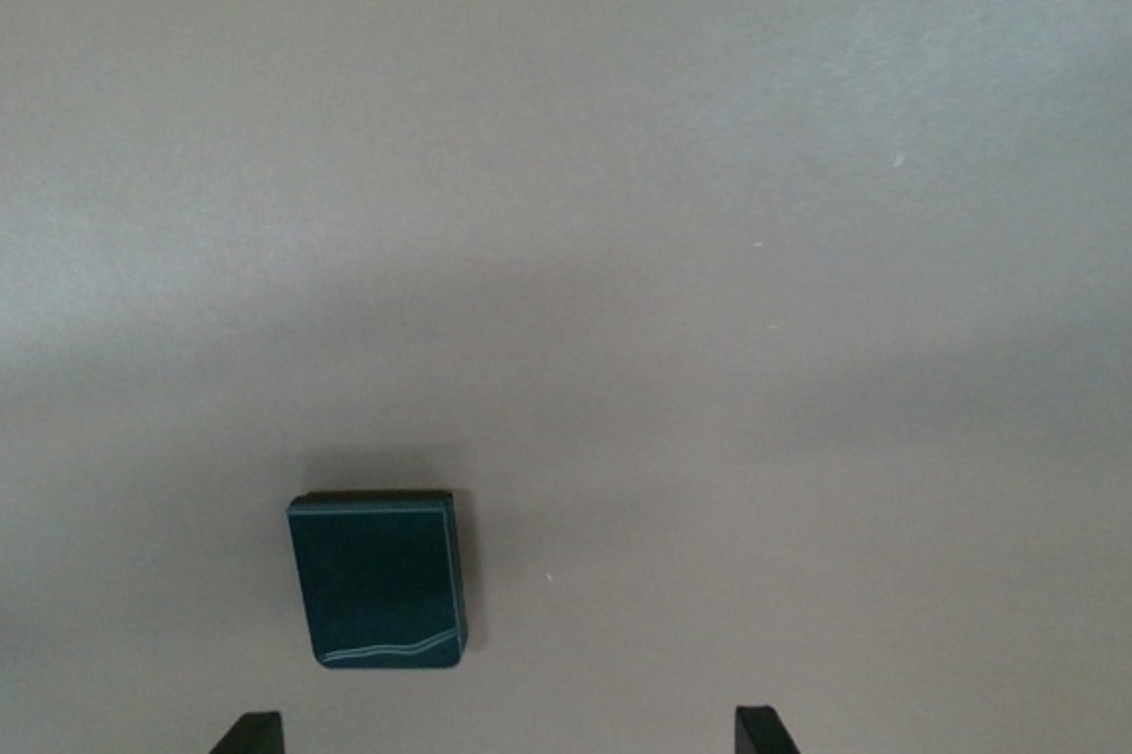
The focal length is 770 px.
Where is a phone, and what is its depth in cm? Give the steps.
Position in the image: (378, 580)
Edge pixels: (299, 579), (462, 579)
Size in pixels = 462 − 299 = 163 px
Actual size ≈ 7.2 cm
Depth = focal length × actual size / size in pixels = 770 × 7.2 / 163 = 34.0 cm
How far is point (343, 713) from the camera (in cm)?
38.2
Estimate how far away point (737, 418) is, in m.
0.318
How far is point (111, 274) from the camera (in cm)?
31.9
